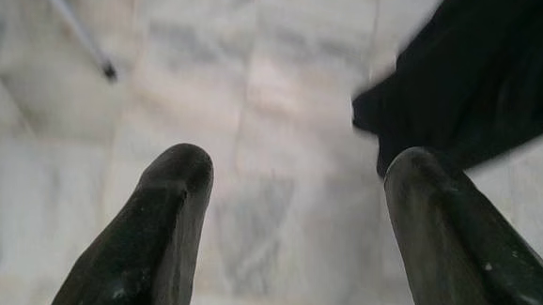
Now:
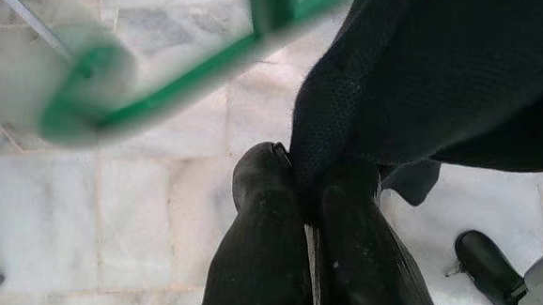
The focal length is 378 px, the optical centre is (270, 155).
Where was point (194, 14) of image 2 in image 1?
[221, 38]
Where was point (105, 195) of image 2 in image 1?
[111, 192]
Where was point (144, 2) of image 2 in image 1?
[175, 19]
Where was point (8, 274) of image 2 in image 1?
[4, 255]
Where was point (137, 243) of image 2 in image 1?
hidden
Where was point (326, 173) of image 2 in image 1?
moved
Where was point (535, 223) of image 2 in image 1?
hidden
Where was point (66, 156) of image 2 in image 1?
[79, 149]
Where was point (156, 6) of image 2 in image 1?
[186, 24]
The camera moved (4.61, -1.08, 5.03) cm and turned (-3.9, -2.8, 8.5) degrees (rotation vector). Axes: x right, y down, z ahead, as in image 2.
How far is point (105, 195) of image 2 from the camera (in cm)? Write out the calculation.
Match in image 1: (111, 192)
Lens distortion: small
Corrected for the turn = (111, 192) rotated by (3.9, 2.8, -8.5) degrees = (138, 187)
Parallax in x = 138 − 105 = 33 px
Pixels from centre = 138 − 270 = -132 px
Depth = (focal length × move right − pixels from centre × move ahead) ÷ parallax = (378 × 4.61 − (-132) × 5.03) ÷ 33 = (1742.58 − (-663.96)) ÷ 33 = 2406.54 ÷ 33 = 72.9 cm
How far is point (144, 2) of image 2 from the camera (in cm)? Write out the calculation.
Match in image 1: (175, 19)
Lens distortion: small
Corrected for the turn = (175, 19) rotated by (3.9, 2.8, -8.5) degrees = (171, 6)
Parallax in x = 171 − 144 = 27 px
Pixels from centre = 171 − 270 = -99 px
Depth = (focal length × move right − pixels from centre × move ahead) ÷ parallax = (378 × 4.61 − (-99) × 5.03) ÷ 27 = (1742.58 − (-497.97)) ÷ 27 = 2240.55 ÷ 27 = 83.0 cm
